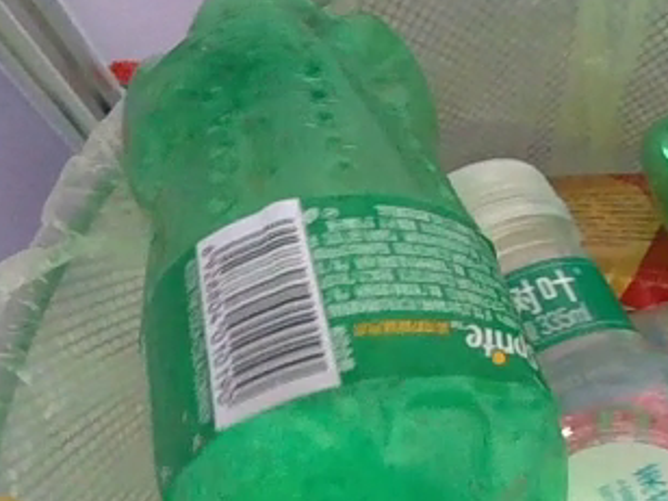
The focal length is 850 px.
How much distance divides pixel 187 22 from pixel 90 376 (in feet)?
1.021

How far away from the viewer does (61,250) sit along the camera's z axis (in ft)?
0.587

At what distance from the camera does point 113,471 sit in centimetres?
19.7

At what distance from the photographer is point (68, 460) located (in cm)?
18.3

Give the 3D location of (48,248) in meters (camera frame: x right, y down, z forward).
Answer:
(-0.057, -0.001, 0.178)

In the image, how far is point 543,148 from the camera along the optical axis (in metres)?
0.265

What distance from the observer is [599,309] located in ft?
0.552

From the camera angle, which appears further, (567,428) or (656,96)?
(656,96)

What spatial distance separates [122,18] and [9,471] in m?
0.346

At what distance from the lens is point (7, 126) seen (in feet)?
1.565

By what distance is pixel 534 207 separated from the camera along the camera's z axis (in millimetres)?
185

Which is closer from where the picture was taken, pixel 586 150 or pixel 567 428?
pixel 567 428

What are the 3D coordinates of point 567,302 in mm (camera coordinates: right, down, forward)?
(47, 10, 168)

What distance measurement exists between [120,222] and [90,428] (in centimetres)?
4.5

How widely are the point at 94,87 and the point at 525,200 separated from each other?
1.247 ft

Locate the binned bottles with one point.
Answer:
(343, 421)

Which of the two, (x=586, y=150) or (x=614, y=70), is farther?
(x=586, y=150)

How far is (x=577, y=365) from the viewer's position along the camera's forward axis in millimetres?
154
